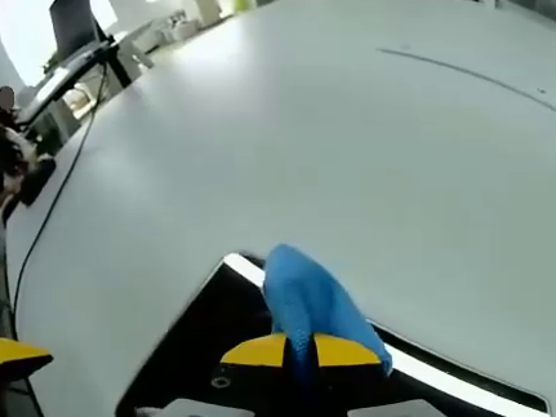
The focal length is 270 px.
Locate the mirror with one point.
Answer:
[181,344]

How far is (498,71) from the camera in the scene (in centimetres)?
23.6

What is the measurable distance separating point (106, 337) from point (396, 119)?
0.299 m

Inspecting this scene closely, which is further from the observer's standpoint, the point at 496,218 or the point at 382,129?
the point at 382,129

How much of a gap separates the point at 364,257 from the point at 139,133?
1.022ft

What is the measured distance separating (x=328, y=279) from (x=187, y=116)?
10.32 inches

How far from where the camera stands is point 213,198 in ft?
0.692

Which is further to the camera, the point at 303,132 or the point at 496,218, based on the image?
the point at 303,132

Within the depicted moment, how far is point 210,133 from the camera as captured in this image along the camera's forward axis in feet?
0.875

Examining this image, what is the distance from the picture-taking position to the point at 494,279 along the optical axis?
121 mm

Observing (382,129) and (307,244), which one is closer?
(307,244)

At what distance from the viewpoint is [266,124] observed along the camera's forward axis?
0.823ft

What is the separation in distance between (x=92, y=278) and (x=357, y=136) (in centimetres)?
26.3

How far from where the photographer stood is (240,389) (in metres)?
0.068

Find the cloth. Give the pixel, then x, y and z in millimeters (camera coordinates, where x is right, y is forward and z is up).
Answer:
[310,304], at (14, 118, -43)

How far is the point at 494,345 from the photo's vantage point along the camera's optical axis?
99mm

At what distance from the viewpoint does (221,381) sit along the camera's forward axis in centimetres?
7.1

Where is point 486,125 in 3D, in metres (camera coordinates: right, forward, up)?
(0.191, 0.188, 0.078)

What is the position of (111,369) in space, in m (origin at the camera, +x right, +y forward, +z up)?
(-0.121, 0.143, -0.115)
